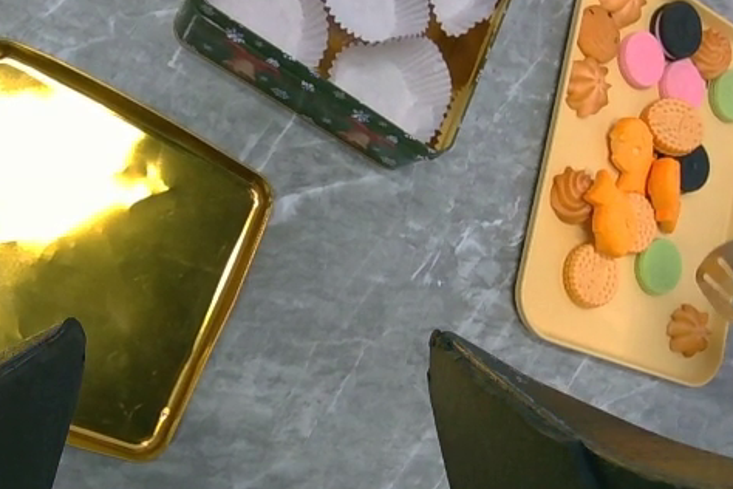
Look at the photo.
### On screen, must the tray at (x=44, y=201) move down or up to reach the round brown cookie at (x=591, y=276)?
Down.

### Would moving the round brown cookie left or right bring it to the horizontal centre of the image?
Left.

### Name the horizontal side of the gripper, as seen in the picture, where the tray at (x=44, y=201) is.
Left.

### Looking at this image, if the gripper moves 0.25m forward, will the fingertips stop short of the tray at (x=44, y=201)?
No.

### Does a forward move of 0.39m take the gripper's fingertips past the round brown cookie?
Yes.

